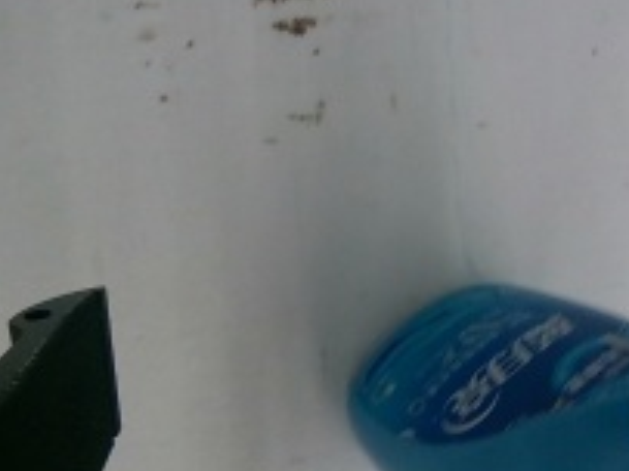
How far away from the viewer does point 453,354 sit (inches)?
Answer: 9.0 inches
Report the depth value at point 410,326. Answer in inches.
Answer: 10.5 inches
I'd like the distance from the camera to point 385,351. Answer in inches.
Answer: 10.5 inches
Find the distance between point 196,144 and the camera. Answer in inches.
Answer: 9.9 inches
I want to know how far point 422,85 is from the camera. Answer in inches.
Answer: 10.7 inches
